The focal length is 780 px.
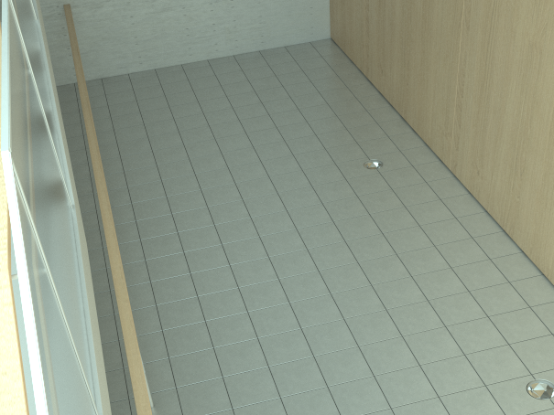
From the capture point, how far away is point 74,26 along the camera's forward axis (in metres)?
9.58

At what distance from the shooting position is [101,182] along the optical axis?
5838mm

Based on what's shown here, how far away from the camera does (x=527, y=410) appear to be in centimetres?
469

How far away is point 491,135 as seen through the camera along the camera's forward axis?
645cm

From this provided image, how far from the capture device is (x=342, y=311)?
18.7ft

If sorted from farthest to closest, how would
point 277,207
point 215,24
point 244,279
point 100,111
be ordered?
point 215,24
point 100,111
point 277,207
point 244,279

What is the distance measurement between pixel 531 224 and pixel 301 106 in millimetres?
3468

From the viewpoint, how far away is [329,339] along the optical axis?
17.8ft

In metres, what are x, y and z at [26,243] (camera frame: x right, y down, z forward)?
(-0.64, 0.09, 2.01)

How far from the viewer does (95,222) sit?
706cm

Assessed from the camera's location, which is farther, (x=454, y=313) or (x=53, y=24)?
(x=53, y=24)

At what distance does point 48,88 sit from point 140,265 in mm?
2221

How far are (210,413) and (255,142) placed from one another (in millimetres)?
3815

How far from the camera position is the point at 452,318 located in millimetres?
5529

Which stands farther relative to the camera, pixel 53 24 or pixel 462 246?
pixel 53 24

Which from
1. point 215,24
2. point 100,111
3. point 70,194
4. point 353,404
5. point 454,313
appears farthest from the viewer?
point 215,24

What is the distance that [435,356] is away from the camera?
17.0ft

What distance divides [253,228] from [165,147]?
6.16ft

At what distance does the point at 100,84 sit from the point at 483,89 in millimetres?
4955

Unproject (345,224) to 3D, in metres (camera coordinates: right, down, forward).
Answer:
(0.58, 0.15, 6.72)

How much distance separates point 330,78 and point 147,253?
12.2 ft

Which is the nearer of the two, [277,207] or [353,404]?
[353,404]

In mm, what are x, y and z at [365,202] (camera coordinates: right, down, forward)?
(774, -31, 6996)
